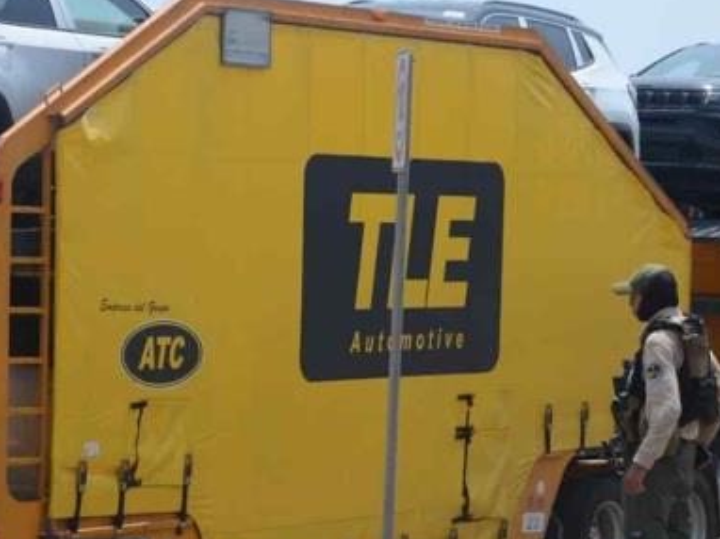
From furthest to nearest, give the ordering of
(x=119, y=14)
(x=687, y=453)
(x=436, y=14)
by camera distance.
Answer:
1. (x=436, y=14)
2. (x=119, y=14)
3. (x=687, y=453)

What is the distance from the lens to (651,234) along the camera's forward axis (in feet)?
45.5

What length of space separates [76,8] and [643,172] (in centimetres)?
404

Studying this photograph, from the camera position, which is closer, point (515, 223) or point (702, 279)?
point (515, 223)

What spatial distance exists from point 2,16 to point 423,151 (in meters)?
2.36

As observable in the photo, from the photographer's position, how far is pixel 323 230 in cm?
1118

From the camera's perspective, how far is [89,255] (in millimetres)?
9802

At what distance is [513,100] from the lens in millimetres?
12578

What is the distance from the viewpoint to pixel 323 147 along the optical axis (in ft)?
36.6

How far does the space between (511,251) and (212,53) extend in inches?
110

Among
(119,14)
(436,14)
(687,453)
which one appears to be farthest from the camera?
(436,14)

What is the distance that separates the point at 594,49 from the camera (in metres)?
16.1

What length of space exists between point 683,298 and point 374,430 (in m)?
3.54

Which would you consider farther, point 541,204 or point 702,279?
point 702,279

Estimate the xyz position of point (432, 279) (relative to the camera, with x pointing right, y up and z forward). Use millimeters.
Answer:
(399, -57, 11984)

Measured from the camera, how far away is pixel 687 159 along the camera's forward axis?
657 inches

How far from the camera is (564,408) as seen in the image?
12989 mm

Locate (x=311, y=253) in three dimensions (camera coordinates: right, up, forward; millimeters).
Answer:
(-244, 81, 11129)

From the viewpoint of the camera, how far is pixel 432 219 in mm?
11989

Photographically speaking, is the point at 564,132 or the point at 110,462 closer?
the point at 110,462

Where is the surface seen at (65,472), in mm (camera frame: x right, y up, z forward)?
(-1317, -905, 9761)

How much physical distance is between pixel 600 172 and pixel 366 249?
2.42 m

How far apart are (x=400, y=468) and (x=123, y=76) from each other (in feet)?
9.51
